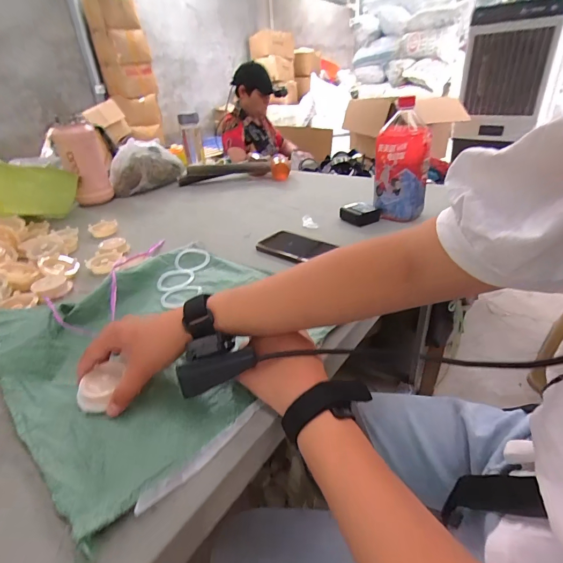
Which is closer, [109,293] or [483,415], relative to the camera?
[483,415]

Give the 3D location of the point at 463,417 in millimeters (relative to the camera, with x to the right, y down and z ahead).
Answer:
(218, 163, 428)

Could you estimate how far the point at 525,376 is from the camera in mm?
1178

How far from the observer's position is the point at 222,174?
1.029 meters

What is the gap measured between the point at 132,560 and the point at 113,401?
0.418 ft

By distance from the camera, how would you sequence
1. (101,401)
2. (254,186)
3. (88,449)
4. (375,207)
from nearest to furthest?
(88,449)
(101,401)
(375,207)
(254,186)

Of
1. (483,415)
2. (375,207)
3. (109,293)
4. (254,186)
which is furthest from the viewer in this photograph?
(254,186)

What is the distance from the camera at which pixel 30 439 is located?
31.7cm

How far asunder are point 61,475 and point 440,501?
376mm

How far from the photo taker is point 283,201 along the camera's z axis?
0.849 metres

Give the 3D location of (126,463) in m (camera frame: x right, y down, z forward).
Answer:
(-0.126, 0.147, 0.290)

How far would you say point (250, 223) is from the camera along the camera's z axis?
29.83 inches

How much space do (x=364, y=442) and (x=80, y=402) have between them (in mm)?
268

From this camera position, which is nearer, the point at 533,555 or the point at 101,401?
the point at 533,555

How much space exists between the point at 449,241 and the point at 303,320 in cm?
14.2

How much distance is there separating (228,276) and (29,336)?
26.2 cm

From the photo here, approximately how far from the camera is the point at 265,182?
1023 millimetres

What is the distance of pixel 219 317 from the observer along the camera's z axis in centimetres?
32.8

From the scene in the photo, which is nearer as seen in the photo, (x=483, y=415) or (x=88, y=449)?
(x=88, y=449)

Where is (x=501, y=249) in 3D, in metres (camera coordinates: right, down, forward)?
(0.141, -0.020, 0.229)

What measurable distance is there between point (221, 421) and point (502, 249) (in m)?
0.265

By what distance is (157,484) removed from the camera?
0.894 ft

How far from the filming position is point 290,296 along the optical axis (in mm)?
331
